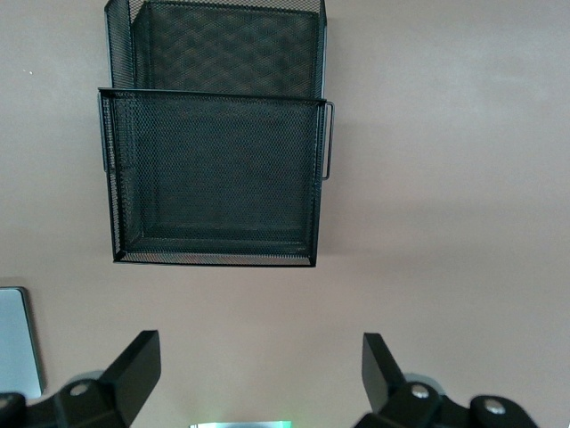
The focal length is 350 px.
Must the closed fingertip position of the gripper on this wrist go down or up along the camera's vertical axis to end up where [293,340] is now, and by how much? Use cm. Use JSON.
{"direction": "down", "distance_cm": 16.5}

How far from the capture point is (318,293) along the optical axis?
23.65 inches

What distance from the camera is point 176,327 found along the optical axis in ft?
1.977

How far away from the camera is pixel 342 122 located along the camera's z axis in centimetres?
53.4

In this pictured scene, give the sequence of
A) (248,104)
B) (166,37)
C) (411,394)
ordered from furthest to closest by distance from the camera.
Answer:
(166,37)
(248,104)
(411,394)

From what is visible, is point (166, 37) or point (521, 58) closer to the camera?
point (166, 37)

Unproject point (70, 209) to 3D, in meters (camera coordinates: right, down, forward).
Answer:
(-0.345, -0.009, 0.544)

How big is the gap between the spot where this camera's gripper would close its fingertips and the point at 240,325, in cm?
46.9

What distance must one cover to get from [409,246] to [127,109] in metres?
0.472

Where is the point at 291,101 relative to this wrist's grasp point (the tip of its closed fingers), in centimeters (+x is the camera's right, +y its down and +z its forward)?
(1.6, -18.8, 22.3)

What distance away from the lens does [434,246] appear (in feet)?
1.937

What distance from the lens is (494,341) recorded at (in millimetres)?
642

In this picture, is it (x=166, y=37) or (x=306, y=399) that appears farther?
(x=306, y=399)

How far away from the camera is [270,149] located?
1.478ft

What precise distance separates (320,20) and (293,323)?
475mm

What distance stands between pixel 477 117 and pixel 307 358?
504mm

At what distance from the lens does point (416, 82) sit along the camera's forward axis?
1.722 feet

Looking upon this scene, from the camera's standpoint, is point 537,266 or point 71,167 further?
point 537,266

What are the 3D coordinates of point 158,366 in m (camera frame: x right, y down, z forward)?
(-0.058, 0.068, 0.155)

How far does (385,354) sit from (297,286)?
47.3 centimetres

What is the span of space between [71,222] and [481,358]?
76.8 cm

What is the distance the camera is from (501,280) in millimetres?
613

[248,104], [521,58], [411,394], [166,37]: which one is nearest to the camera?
[411,394]

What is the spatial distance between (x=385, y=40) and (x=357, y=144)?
15.5cm

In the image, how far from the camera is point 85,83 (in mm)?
502

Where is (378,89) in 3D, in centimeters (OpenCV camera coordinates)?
(14.0, -19.2, 52.5)

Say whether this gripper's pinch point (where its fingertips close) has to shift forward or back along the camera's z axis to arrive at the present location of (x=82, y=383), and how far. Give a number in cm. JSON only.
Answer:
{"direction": "back", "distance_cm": 5.6}
